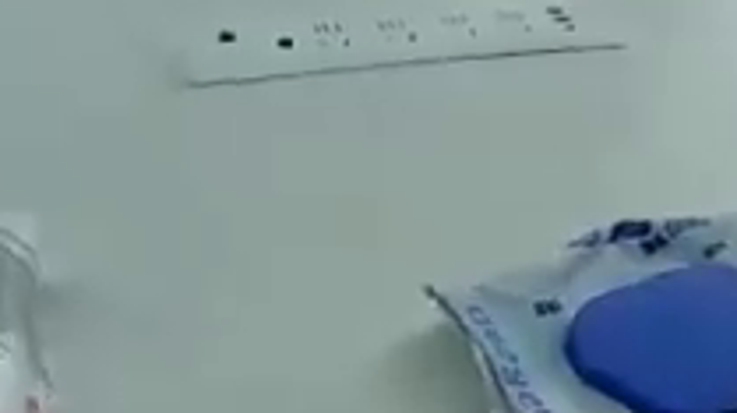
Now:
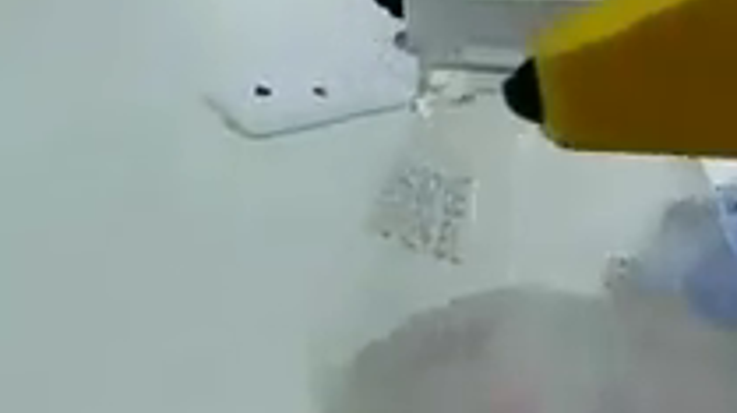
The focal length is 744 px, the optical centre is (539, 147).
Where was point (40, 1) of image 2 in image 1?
out of view
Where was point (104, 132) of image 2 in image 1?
[62, 69]
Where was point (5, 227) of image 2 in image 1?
out of view
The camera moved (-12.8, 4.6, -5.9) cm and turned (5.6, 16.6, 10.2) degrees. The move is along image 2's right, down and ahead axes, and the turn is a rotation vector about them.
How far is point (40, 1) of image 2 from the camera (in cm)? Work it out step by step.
Match in image 1: out of view, so can't triangulate
Depth by eye ≈ 38.4 cm
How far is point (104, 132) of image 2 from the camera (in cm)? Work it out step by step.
Match in image 1: (62, 69)
Lens distortion: too large to triangulate
Depth by eye ≈ 30.0 cm
